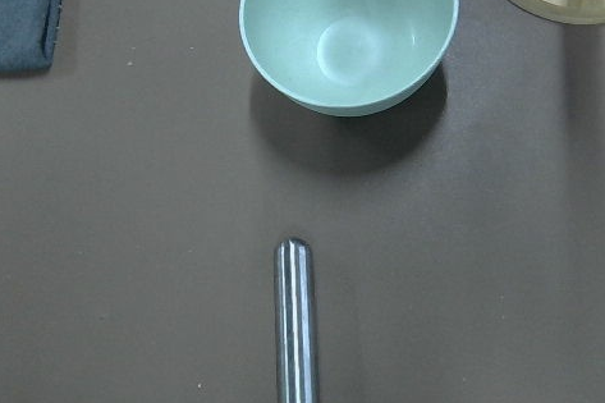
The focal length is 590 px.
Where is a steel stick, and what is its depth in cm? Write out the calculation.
Position in the image: (298, 379)
Endpoints: (276, 378), (317, 377)
Span in the image = √((317 − 276)² + (378 − 377)²) = 41 px
Physical span ≈ 2.4 cm
Distance = focal length × physical span ÷ span in the image = 590 × 2.4 ÷ 41 = 34.5 cm
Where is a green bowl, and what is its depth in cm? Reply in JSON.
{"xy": [349, 12], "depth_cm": 41.1}
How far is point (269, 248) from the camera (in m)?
0.385
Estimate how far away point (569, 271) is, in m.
0.362
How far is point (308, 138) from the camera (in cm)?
40.1
